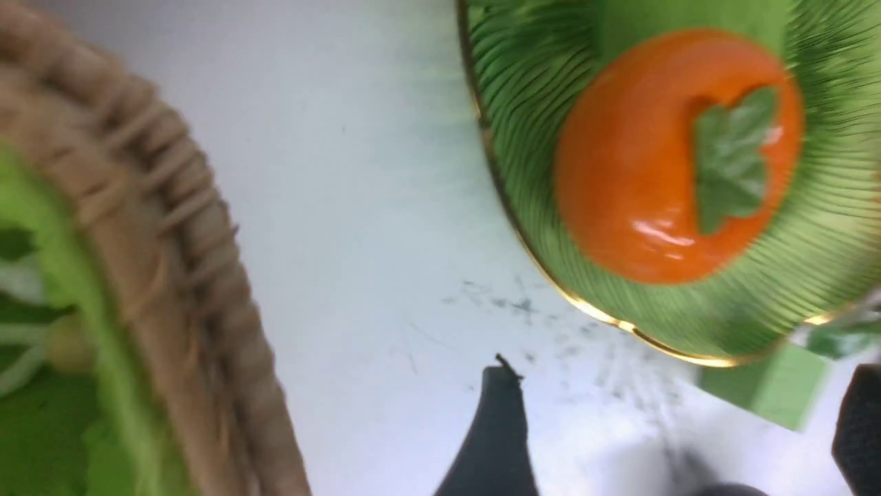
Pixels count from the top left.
The Euclidean distance from the green plate at column 717, row 321 to the round orange fruit at column 625, row 173 measures 0.12 meters.
